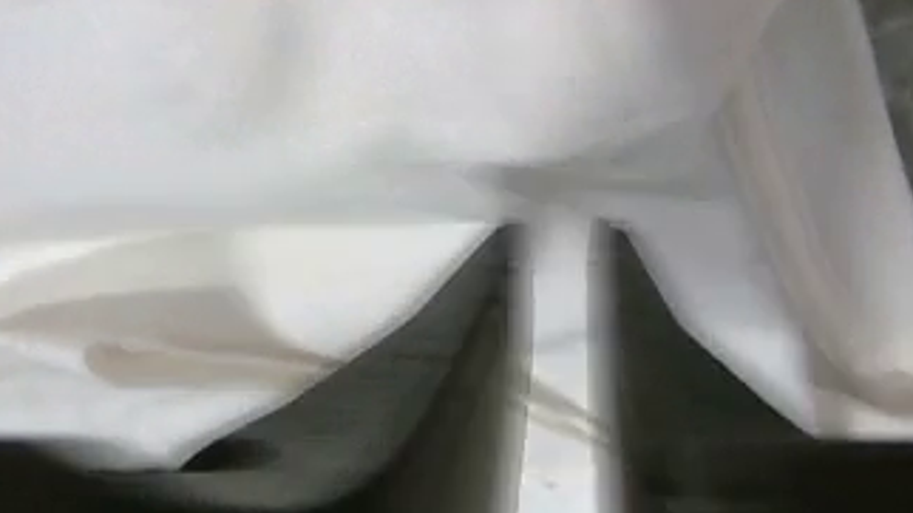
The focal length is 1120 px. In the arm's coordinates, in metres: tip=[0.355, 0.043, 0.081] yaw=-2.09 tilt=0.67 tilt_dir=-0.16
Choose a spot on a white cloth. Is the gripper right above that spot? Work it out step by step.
White cloth: pixel (86, 109)
Spot straight below the gripper: (640, 158)
Offset right in the image ≈ -0.096 m
Offset up in the image ≈ 0.006 m
Image right, in the arm's axes = (cos(yaw), sin(yaw)) = (cos(-2.09), sin(-2.09)) = (-0.496, -0.868)
Image up, in the arm's axes = (-sin(yaw), cos(yaw)) = (0.868, -0.496)
Move = offset right × image right + offset up × image up = -0.096 × (-0.496, -0.868) + 0.006 × (0.868, -0.496) = (0.053, 0.080) m
New position = tip + move = (0.355, 0.043) + (0.053, 0.080) = (0.408, 0.123) m
Length of the move = √(0.053² + 0.080²) = 0.096 m
Lined up (within 0.02 m)? 0.096 ≥ 0.02, so no
